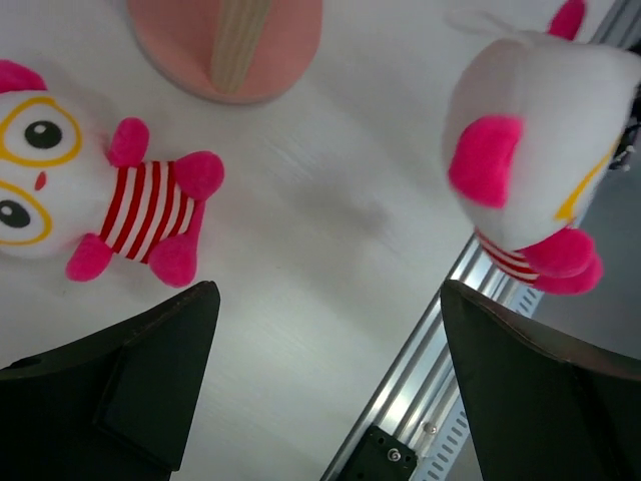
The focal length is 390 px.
width across the striped shirt at (150, 210) (mm)	59
the pink board at (174, 29) distance from viewpoint (mm)	342
